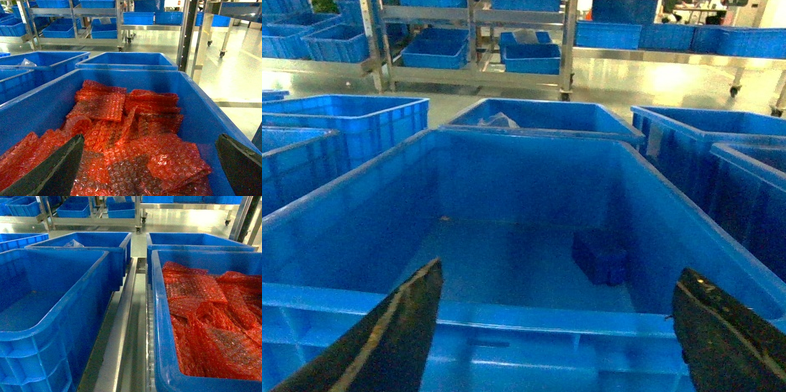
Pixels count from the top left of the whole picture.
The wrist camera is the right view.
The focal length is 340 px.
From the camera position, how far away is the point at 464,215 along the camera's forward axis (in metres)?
0.595

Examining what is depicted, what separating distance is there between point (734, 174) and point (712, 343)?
47.9cm

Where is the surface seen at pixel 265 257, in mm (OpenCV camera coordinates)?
(-164, 39, 215)

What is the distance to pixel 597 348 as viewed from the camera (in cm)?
16.3

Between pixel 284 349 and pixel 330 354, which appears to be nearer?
pixel 330 354

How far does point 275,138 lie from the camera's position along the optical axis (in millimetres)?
542

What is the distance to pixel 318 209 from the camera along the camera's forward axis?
0.268m

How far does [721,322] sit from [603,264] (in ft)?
1.140

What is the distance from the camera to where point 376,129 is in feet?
2.323

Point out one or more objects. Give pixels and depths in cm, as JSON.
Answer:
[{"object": "large blue bin", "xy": [504, 317], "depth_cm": 15.6}]

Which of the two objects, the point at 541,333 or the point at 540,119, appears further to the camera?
the point at 540,119

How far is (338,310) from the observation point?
0.153m

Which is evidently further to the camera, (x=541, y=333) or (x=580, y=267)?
(x=580, y=267)

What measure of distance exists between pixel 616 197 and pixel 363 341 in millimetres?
471

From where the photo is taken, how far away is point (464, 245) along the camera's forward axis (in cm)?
52.2

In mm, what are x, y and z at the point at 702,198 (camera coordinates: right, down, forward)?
(310, 5, 584)

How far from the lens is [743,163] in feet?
1.451

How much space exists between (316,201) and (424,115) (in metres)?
0.763
